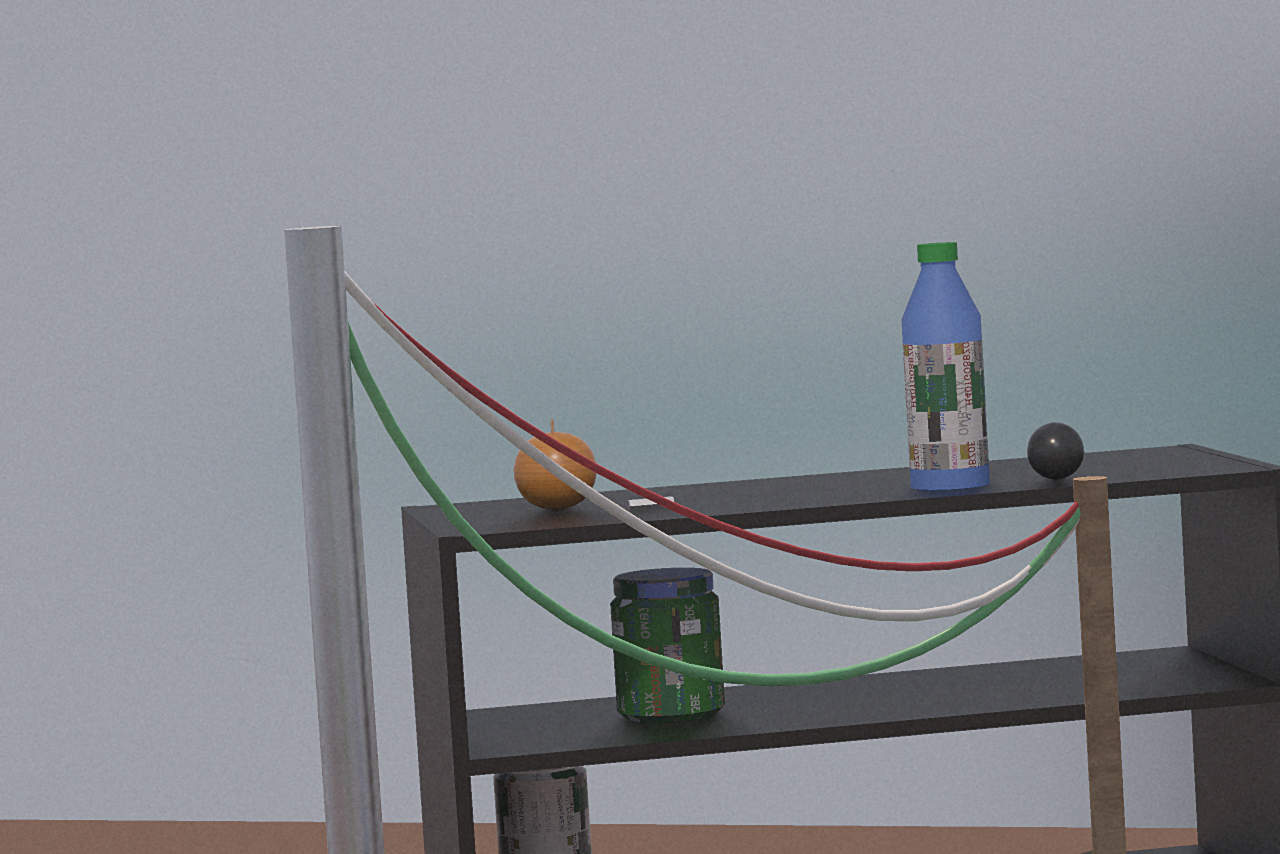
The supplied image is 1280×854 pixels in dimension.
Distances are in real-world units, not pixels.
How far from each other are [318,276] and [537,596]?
0.138 meters

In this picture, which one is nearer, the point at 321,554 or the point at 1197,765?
the point at 321,554

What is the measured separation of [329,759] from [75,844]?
4.982m

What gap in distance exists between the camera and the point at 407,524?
3025 millimetres

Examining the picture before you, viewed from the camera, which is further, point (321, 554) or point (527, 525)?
point (527, 525)

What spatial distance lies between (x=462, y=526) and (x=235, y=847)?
190.42 inches

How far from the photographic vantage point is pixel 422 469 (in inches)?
53.13

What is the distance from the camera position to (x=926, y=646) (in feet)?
4.684

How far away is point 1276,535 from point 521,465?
1.850ft

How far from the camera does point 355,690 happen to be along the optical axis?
1336 mm

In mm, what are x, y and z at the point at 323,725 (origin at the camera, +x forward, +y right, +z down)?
(1340, -107, 101)

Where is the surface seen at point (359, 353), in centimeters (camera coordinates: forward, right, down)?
(133.8, -9.5, -2.5)

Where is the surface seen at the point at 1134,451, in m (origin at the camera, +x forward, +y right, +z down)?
(3.138, 0.392, 0.019)

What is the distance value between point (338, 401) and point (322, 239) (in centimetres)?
5.5

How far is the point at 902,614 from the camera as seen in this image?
1.424m

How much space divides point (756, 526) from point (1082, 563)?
4.668 ft

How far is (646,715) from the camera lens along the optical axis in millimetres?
2958

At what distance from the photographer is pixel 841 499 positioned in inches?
114.98

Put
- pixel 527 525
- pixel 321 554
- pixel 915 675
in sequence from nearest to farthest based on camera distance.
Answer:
pixel 321 554 < pixel 527 525 < pixel 915 675

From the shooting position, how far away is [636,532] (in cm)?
285.6

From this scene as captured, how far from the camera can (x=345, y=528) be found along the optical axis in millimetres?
1332

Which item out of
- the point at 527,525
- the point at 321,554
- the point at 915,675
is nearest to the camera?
the point at 321,554

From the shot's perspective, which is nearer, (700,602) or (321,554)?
(321,554)
